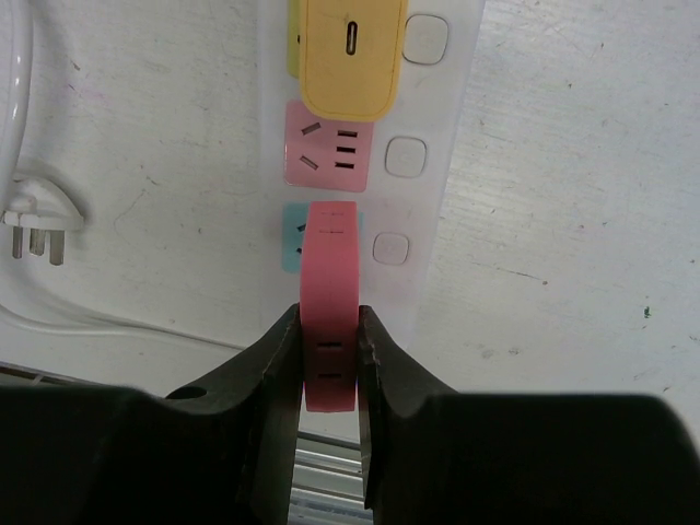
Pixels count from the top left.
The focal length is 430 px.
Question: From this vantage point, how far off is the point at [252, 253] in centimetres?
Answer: 22.9 cm.

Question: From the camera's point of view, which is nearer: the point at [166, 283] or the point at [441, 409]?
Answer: The point at [441, 409].

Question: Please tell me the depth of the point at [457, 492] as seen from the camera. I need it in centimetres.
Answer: 3.3 cm.

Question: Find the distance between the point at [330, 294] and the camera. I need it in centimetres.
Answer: 11.8 cm.

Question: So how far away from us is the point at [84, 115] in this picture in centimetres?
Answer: 19.8 cm.

